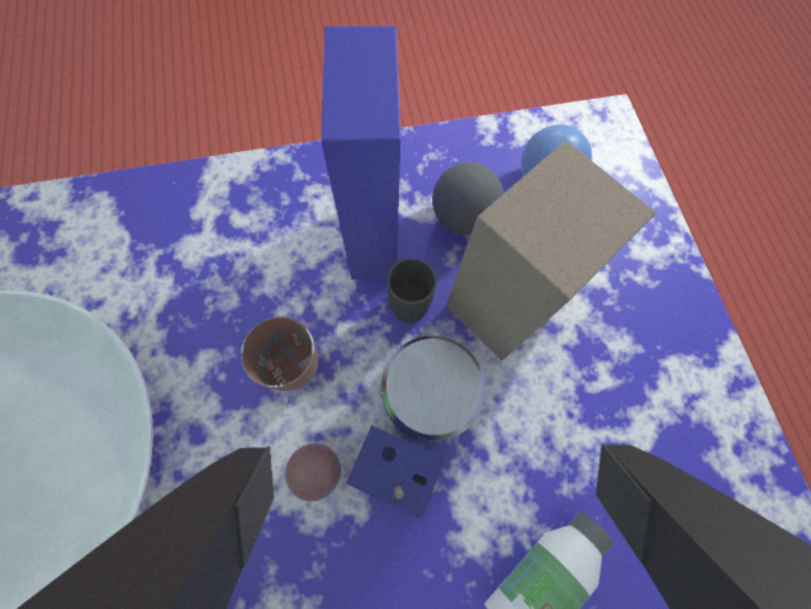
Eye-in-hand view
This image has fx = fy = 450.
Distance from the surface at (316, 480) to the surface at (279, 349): 12.1 cm
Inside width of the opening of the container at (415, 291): 3.7 cm
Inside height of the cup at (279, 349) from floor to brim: 6.0 cm
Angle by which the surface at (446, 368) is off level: 0°
